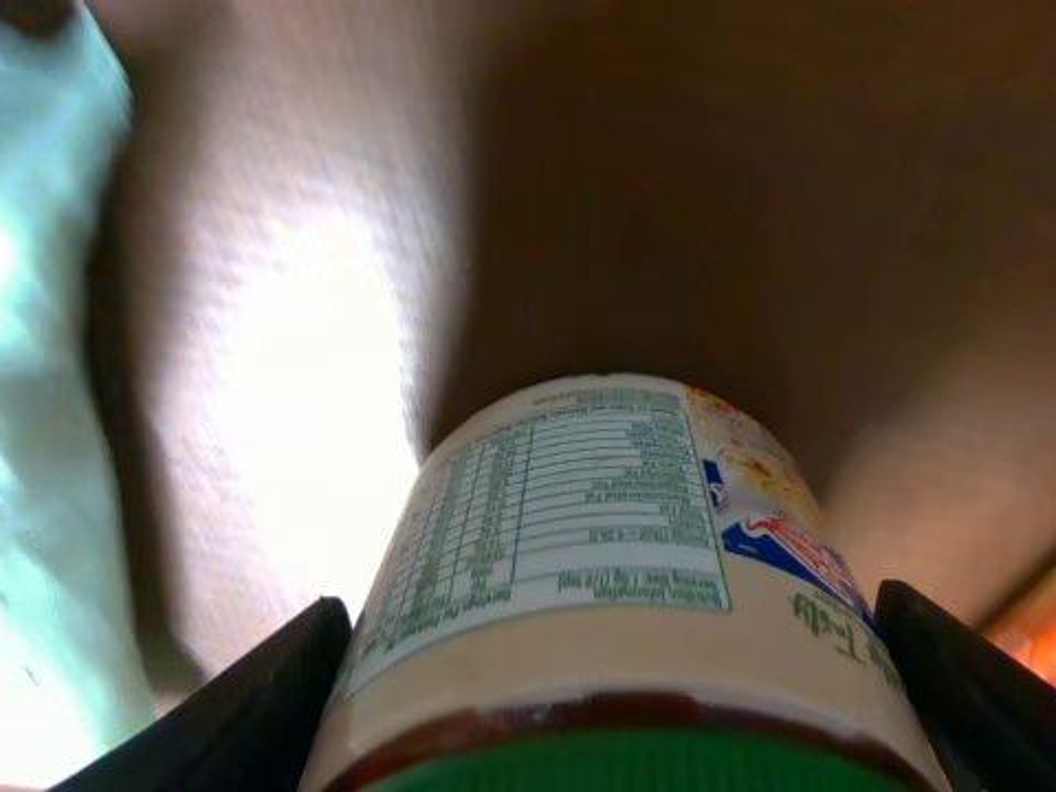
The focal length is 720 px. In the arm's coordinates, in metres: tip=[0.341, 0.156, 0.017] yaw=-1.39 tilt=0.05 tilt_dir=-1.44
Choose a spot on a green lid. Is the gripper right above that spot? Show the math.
Green lid: pixel (603, 760)
Spot straight below the gripper: (592, 525)
Error right in the image ≈ -0.001 m
Error up in the image ≈ 0.023 m (measured parallel to the ground, though from here the point appears below the landing spot)
Image right, in the arm's axes = (cos(yaw), sin(yaw)) = (cos(-1.39), sin(-1.39)) = (0.180, -0.984)
Image up, in the arm's axes = (-sin(yaw), cos(yaw)) = (0.984, 0.180)
Move = error right × image right + error up × image up = -0.001 × (0.180, -0.984) + 0.023 × (0.984, 0.180) = (0.022, 0.005) m
Target = tip + move = (0.341, 0.156) + (0.022, 0.005) = (0.363, 0.161) m
Length of the move = √(0.022² + 0.005²) = 0.023 m
Lined up (within 0.02 m)? 0.023 ≥ 0.02, so no
